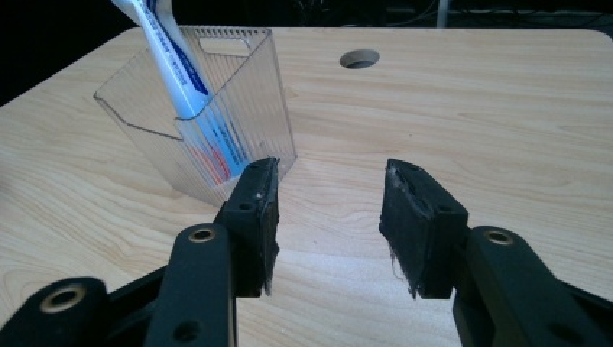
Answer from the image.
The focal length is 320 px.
Which is farther from the spot the photo was taken from, pixel (292, 68) or pixel (106, 256)? Pixel (292, 68).
Which one is closer up, pixel (337, 146) or pixel (430, 46)? Pixel (337, 146).
How far is pixel (31, 285) away from pixel (292, 68)? Roughly 34.4 cm.
For this image, is pixel (31, 285) less than 50 cm away from the camera? Yep.
Tell me the distance from the viewpoint to pixel (70, 146). Roughly 38.8 cm.
